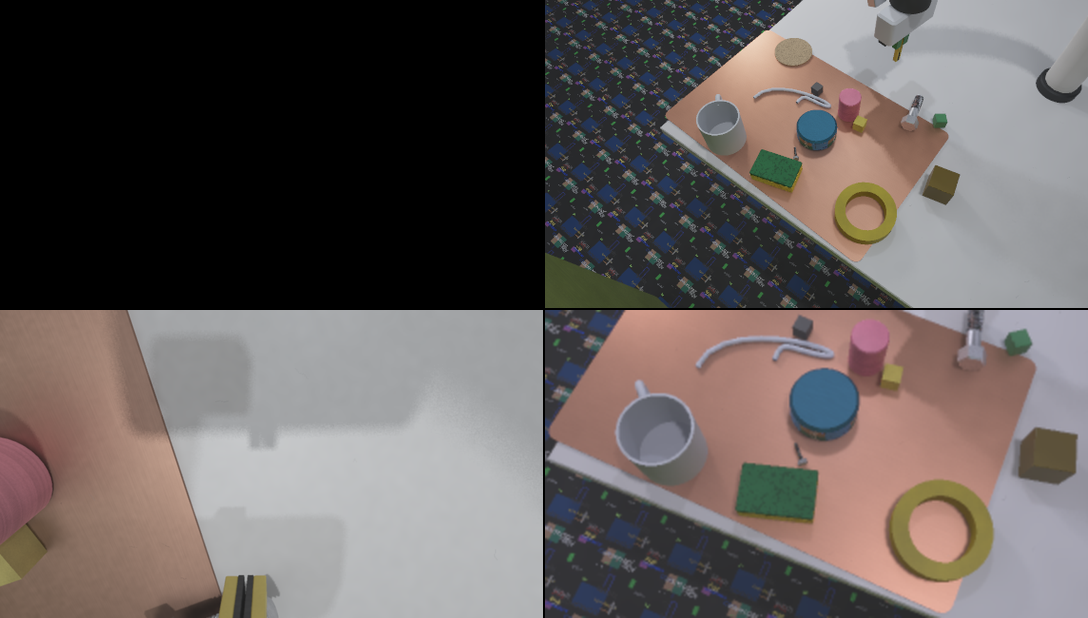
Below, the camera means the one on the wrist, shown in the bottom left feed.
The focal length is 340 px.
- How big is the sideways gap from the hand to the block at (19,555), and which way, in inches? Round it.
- 5in to the left
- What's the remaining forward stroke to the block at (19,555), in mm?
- about 64mm
